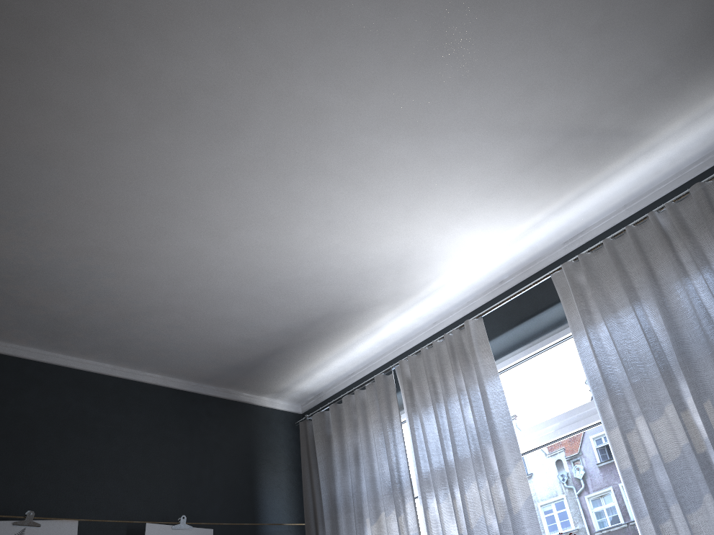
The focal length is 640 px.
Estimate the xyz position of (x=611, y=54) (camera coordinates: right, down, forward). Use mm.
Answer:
(926, -777, 2332)

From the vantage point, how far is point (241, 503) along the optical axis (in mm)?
3920

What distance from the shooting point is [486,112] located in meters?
2.49

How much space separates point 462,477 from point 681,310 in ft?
4.19

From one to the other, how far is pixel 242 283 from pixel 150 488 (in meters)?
1.35

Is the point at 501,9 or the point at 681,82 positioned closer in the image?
the point at 501,9

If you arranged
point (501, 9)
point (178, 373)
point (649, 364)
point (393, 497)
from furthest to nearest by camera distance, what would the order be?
point (178, 373)
point (393, 497)
point (649, 364)
point (501, 9)

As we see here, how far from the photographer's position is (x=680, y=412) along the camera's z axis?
2.42 m

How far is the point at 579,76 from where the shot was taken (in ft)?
7.88

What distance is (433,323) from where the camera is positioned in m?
3.84

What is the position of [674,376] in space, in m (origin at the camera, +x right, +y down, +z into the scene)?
(1.25, 0.43, 2.49)

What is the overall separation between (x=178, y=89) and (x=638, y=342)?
6.83 feet

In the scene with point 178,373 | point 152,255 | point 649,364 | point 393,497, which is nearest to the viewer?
point 649,364

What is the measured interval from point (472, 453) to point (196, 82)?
6.87ft

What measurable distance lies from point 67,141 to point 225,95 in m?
0.62

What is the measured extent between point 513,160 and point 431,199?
1.29 feet

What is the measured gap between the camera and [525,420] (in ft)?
11.2

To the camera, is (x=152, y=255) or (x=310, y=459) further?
(x=310, y=459)

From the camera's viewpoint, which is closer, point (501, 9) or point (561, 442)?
point (501, 9)

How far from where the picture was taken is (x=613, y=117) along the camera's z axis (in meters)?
2.59

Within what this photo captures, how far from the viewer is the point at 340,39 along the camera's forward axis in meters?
2.15

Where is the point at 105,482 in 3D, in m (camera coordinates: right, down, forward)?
(-1.36, 1.16, 3.45)

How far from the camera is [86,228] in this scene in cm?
277
